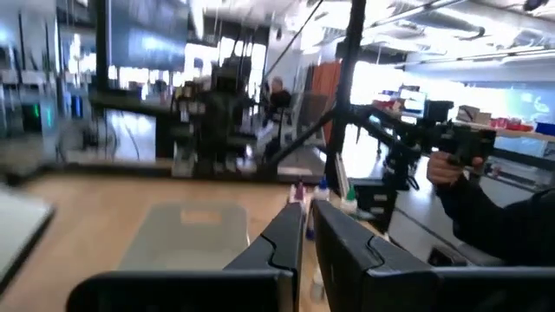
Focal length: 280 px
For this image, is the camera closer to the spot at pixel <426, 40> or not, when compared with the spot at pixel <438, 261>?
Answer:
no
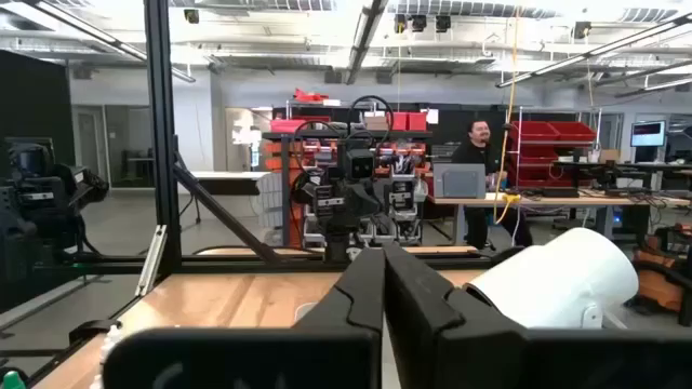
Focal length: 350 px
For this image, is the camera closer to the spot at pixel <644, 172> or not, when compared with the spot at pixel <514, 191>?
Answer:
no
